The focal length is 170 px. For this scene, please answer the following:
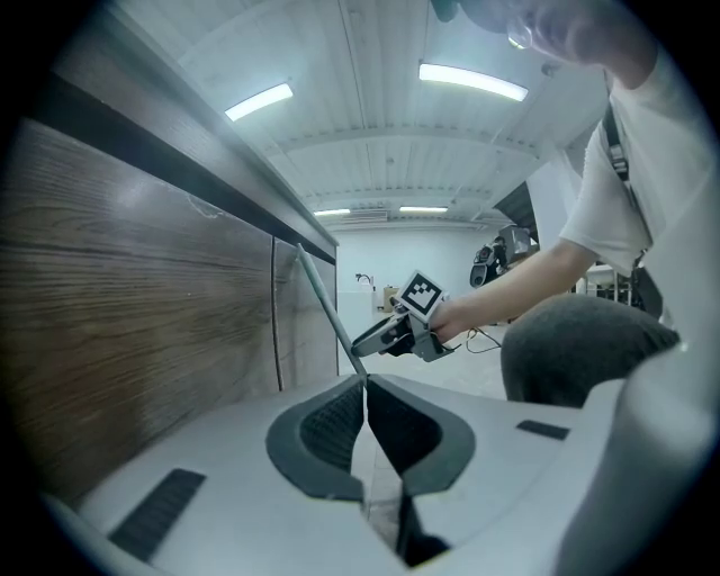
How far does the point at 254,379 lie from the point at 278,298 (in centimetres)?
12.9

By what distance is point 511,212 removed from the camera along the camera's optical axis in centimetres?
326.8

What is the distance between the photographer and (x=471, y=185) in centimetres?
313.1

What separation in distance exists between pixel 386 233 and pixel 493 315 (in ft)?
16.966

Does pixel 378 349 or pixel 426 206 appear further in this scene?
pixel 426 206

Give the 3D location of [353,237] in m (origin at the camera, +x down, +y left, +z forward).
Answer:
(-1.594, 0.330, 5.179)

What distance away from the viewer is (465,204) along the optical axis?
12.412 feet

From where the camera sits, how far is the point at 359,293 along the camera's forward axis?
78.12 inches

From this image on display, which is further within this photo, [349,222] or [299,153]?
[349,222]

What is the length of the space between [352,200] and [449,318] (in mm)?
4192

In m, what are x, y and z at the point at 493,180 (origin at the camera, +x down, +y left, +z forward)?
(-2.370, -2.818, 2.802)

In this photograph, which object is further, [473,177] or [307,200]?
[307,200]

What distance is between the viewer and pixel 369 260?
16.843 feet

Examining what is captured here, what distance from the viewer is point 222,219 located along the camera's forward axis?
142mm

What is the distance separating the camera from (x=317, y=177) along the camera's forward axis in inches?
122.61

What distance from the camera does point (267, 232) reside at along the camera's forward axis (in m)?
0.232

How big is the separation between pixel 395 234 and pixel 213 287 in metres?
5.313
